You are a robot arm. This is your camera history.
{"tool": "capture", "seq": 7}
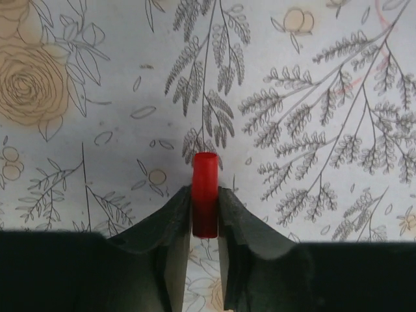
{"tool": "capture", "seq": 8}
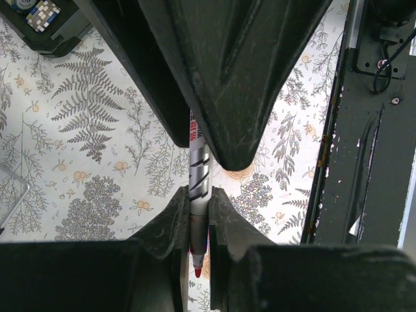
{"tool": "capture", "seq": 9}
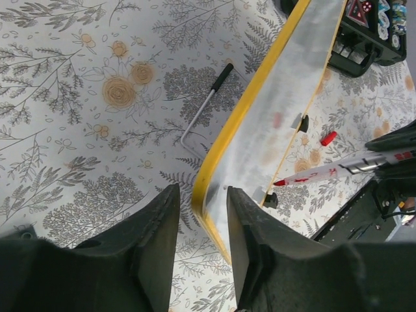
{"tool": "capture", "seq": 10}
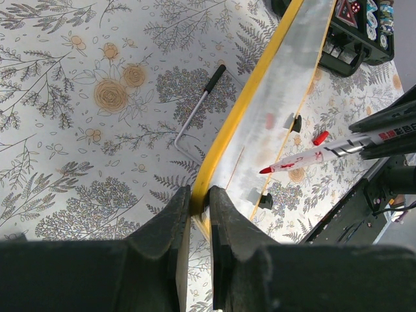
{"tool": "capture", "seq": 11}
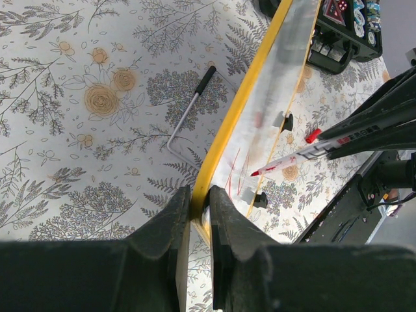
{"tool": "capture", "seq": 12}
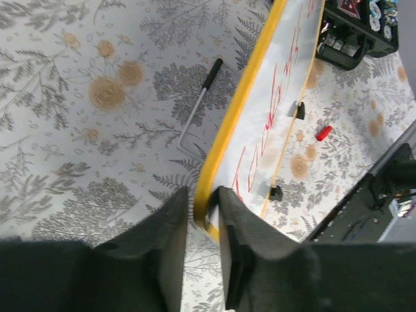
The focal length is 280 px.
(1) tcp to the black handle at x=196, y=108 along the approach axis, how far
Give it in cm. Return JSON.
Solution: {"answer_cm": 21.9}
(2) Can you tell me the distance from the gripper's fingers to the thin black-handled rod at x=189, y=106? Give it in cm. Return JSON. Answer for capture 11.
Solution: {"answer_cm": 26.4}
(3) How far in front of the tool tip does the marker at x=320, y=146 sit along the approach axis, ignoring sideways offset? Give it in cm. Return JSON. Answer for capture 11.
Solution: {"answer_cm": 5.7}
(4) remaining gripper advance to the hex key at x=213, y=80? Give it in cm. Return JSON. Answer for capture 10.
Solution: {"answer_cm": 26.9}
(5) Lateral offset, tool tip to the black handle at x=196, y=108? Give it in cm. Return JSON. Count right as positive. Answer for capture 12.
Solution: {"right_cm": -1.3}
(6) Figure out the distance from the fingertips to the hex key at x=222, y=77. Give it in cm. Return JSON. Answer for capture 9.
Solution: {"answer_cm": 29.8}
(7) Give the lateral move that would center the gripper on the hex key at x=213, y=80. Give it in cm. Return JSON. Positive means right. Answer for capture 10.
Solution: {"right_cm": 1.1}
